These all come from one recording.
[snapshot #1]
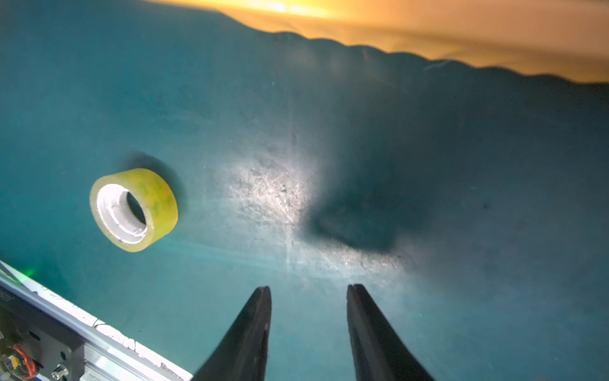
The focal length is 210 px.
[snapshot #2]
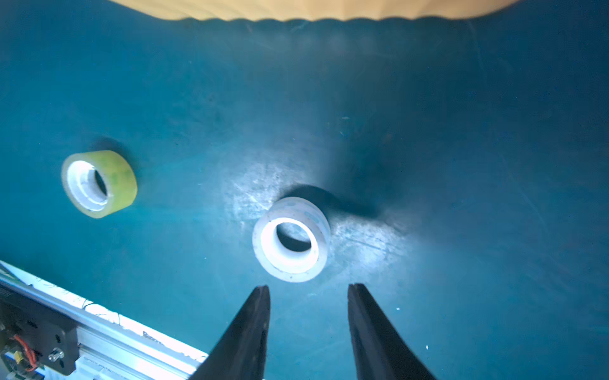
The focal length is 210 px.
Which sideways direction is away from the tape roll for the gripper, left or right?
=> Right.
